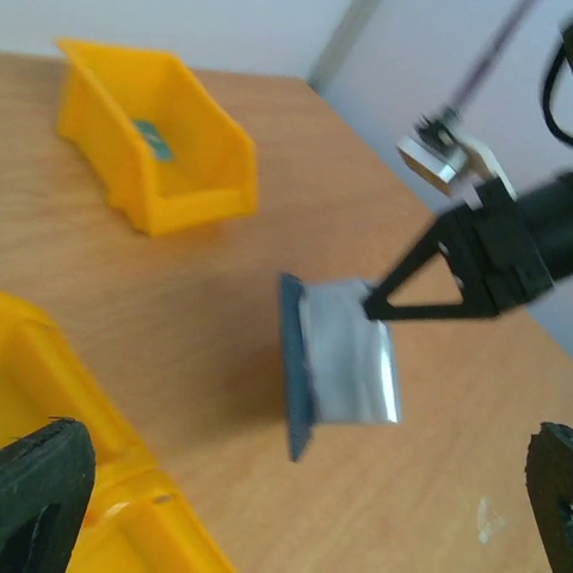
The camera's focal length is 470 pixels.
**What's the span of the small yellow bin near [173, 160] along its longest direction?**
19.6 cm

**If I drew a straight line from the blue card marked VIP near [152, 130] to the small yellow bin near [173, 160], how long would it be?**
4.3 cm

